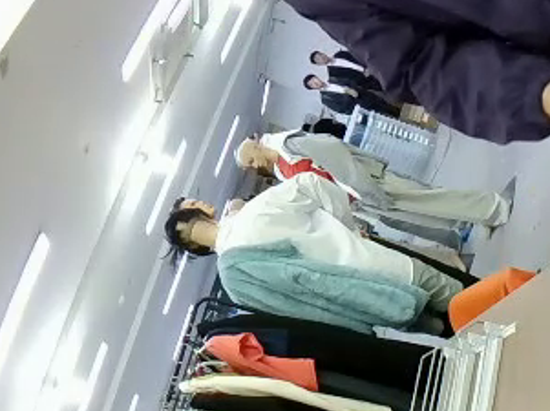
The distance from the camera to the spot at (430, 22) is 71 cm.
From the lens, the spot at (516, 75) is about 64 cm away.
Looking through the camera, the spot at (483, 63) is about 67 cm away.
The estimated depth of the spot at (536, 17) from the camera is 63 cm.
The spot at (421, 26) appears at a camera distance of 72 cm.
